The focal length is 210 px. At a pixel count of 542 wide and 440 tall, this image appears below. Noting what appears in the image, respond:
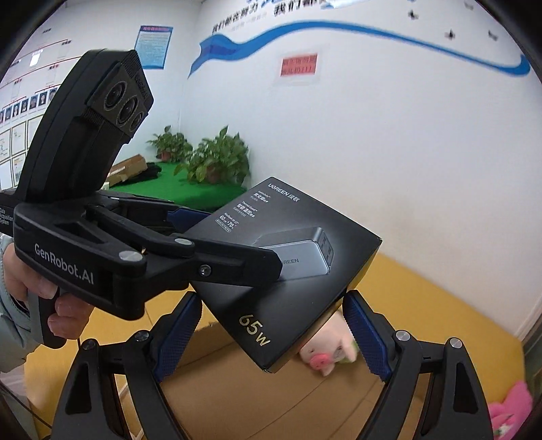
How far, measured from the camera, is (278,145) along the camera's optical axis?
1.018 metres

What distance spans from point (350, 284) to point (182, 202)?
108.8 centimetres

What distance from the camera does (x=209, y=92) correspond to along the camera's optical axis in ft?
4.498

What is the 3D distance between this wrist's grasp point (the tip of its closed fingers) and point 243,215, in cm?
5.2

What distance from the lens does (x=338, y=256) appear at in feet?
0.340

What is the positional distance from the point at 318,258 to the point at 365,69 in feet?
2.929

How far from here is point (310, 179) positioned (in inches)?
36.80

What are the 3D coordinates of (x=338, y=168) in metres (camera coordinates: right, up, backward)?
(0.284, 0.281, -0.810)

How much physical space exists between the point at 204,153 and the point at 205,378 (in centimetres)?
115.5

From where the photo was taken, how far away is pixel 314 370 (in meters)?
0.315

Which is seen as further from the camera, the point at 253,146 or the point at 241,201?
the point at 253,146

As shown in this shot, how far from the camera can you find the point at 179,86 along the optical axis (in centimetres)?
168.7

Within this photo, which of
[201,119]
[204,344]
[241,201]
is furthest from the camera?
[201,119]

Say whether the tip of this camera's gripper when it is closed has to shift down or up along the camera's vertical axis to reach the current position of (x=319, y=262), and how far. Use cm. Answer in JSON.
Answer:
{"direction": "up", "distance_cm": 2.3}

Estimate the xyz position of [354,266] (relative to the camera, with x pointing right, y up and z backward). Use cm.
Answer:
(4.2, -1.6, -10.0)

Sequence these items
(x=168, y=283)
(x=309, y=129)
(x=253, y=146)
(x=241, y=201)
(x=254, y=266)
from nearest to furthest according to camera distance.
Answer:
(x=168, y=283) → (x=254, y=266) → (x=241, y=201) → (x=309, y=129) → (x=253, y=146)

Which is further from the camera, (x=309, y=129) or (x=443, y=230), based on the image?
(x=309, y=129)

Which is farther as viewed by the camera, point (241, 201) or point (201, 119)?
point (201, 119)

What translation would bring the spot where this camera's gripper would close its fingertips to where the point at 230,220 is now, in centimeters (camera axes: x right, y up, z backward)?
(-2.6, 4.6, 0.0)

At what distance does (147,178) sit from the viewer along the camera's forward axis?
4.193 feet

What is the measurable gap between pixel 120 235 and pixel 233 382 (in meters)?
0.320

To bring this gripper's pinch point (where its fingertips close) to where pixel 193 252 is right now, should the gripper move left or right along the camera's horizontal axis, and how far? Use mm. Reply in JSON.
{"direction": "left", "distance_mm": 29}

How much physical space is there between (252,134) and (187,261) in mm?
1237

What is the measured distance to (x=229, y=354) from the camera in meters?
0.328

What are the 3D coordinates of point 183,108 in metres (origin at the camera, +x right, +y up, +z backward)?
(-0.945, 1.372, -1.798)

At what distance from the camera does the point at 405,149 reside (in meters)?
0.584

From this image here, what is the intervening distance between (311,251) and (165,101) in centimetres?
244.8
